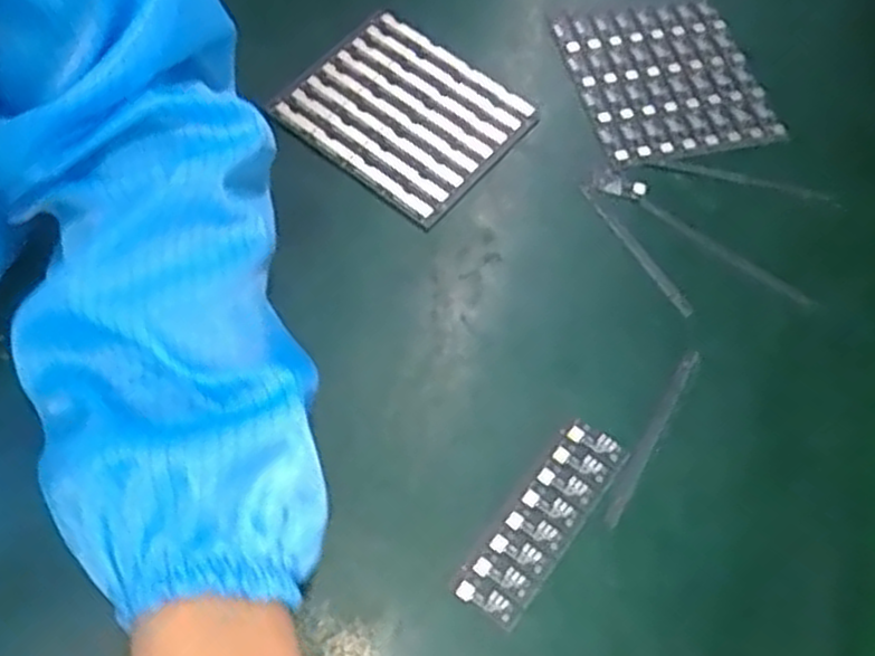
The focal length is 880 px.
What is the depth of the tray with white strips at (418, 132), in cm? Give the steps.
Opposite edges: (325, 53), (487, 172)
Actual span ~ 10.4 cm
Span in pixels = sqrt((487 - 325)**2 + (172 - 53)**2) = 201 px
Depth = focal length * actual span / span in pixels = 880 * 10.4 / 201 = 45.5 cm
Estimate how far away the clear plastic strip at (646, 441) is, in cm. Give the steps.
Opposite edges: (692, 351), (606, 525)
Actual span ~ 8.4 cm
Span in pixels = sqrt((692 - 606)**2 + (525 - 351)**2) = 194 px
Depth = focal length * actual span / span in pixels = 880 * 8.4 / 194 = 38.1 cm
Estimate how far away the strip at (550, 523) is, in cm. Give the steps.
Opposite edges: (606, 432), (480, 609)
Actual span ~ 9.0 cm
Span in pixels = sqrt((606 - 480)**2 + (609 - 432)**2) = 217 px
Depth = focal length * actual span / span in pixels = 880 * 9.0 / 217 = 36.5 cm
